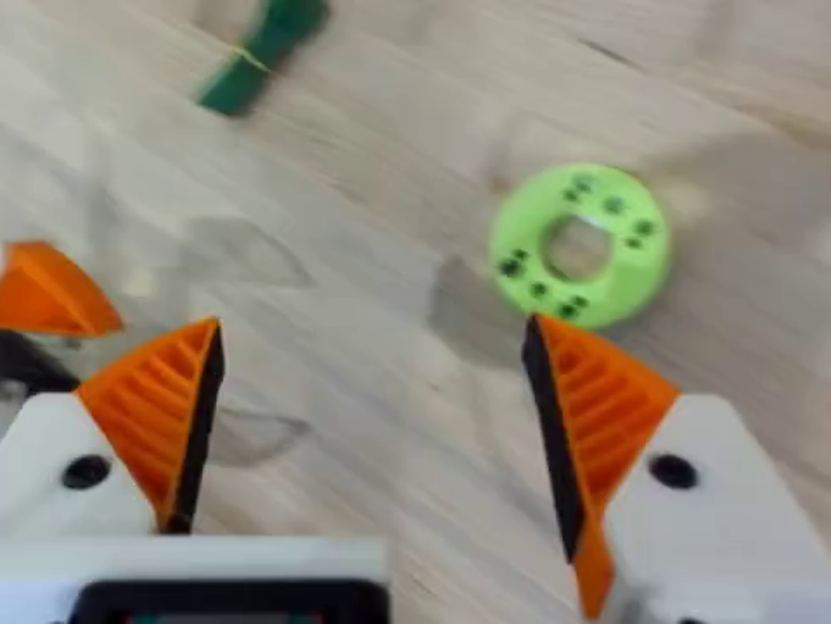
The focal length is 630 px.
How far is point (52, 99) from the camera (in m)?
0.48
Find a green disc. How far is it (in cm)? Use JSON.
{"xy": [587, 191], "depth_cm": 32.5}
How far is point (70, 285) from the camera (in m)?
0.27
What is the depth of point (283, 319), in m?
0.43
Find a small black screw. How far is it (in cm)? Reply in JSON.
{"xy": [90, 461], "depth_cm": 14.9}
